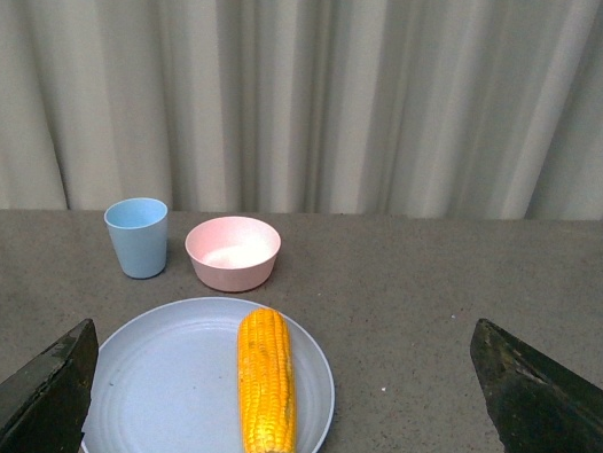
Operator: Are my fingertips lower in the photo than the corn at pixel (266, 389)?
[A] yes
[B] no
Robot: [B]
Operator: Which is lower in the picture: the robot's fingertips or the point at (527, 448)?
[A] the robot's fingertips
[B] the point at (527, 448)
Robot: [B]
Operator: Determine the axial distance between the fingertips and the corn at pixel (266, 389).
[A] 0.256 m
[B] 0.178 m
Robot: [B]
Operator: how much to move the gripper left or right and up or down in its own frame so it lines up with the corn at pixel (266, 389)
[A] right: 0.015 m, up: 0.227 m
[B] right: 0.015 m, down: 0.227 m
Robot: [B]
